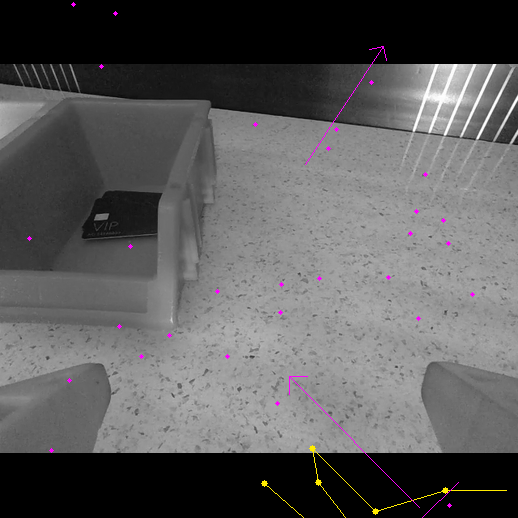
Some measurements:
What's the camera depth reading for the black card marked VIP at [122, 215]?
25.9 cm.
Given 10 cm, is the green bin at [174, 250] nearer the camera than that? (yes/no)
No.
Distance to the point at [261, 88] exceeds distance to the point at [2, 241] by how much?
22.8 cm.
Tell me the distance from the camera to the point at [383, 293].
21.6 cm.
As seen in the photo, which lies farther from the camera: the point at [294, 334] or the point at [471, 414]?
The point at [294, 334].
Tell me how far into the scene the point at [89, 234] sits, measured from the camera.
24.3 cm.
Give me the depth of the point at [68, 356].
18.5 cm.
